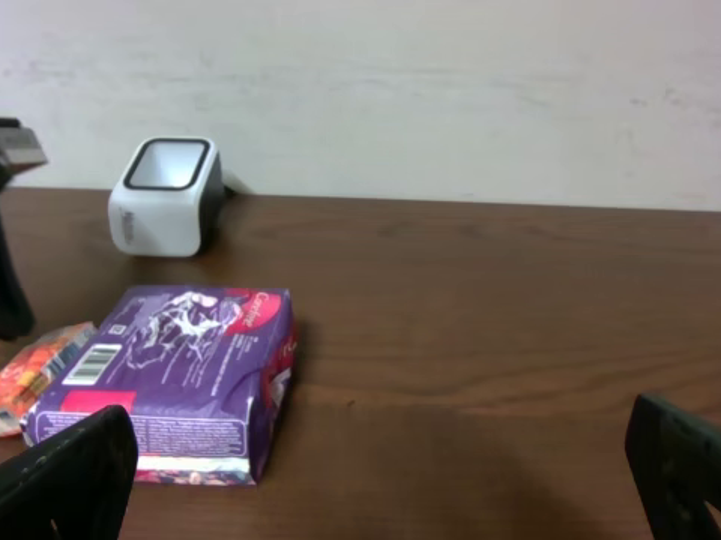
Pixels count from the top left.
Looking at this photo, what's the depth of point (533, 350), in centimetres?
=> 36.7 cm
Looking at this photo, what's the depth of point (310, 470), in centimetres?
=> 27.9 cm
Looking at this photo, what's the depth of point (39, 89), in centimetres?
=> 56.4 cm
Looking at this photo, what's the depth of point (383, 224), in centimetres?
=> 55.2 cm
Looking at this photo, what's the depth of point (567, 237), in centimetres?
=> 52.6 cm
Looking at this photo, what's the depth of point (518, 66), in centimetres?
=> 51.8 cm
